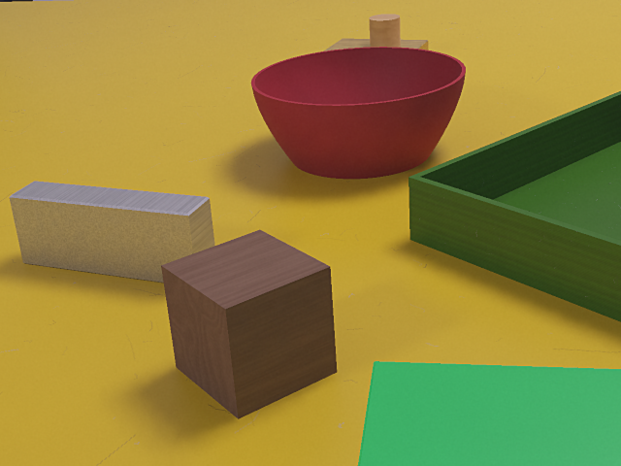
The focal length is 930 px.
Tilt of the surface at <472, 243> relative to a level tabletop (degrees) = 90°
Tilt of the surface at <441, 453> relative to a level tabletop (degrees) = 0°
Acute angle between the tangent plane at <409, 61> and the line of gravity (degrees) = 12°
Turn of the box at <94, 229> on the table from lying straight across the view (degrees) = 21°
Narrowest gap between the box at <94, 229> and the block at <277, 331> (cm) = 4.3cm
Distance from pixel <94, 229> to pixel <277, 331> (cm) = 11.9cm
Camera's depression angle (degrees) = 25°
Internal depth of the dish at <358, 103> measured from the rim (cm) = 3.5cm
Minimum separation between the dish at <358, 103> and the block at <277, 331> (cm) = 12.4cm
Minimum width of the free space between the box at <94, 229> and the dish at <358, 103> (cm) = 8.7cm
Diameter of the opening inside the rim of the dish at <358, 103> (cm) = 10.2cm
